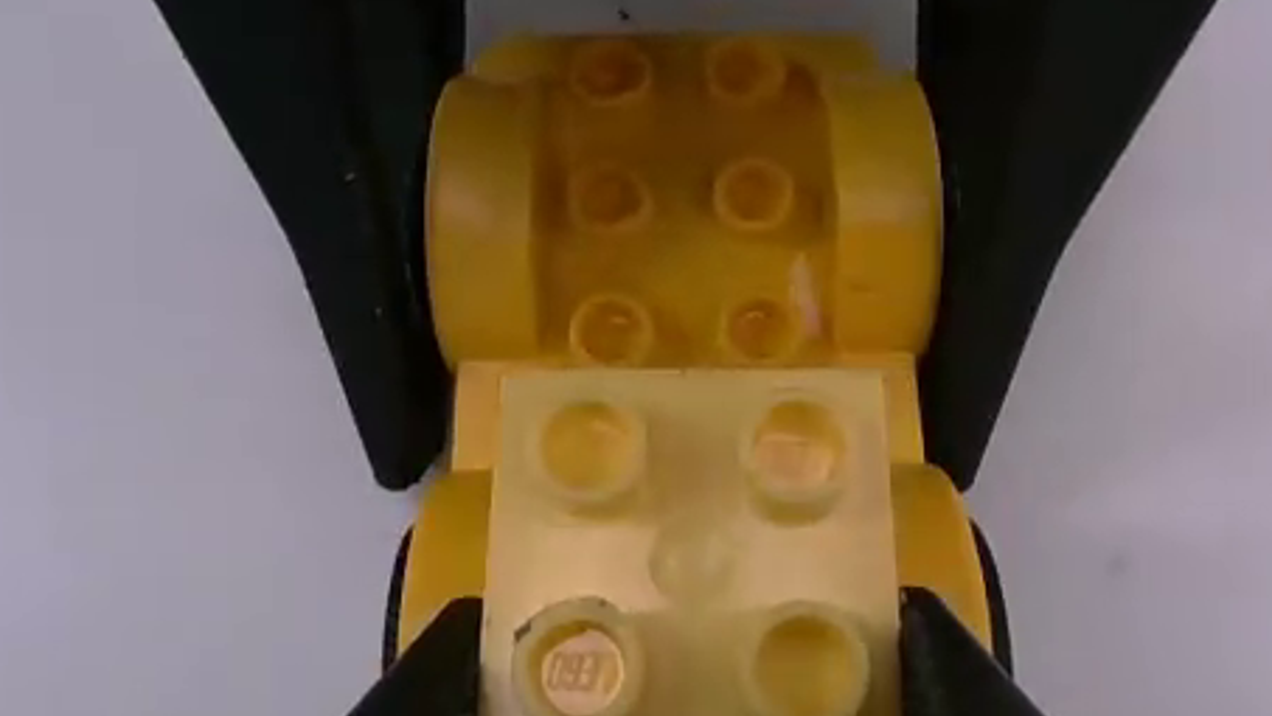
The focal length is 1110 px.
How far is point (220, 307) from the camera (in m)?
0.14
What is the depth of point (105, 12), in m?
0.16
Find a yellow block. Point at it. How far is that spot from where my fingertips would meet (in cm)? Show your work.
Where the fingertips would meet: at (688, 655), depth ≈ 9.5 cm
Yellow block: at (692, 686), depth ≈ 8.0 cm
Forward = object depth - fingertip depth = 8.0 - 9.5 = -1.5 cm
Right of the fingertips ≈ 0.0 cm
Down from the fingertips ≈ -0.3 cm
Straight-line distance = sqrt(forward^2 + right^2 + down^2) = sqrt((-1.5)^2 + 0.0^2 + (-0.3)^2) = 1.5 cm
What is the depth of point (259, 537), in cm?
13.4
